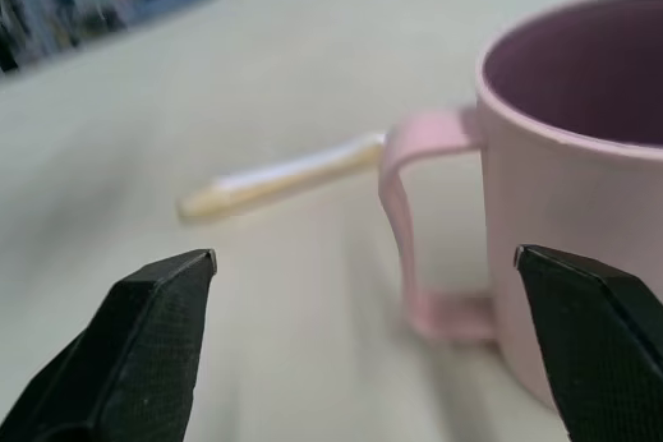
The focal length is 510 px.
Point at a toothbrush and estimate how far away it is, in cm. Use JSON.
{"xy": [229, 194], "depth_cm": 27.5}
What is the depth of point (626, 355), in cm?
6.6
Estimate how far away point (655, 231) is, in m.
0.101
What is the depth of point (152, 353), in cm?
6.9
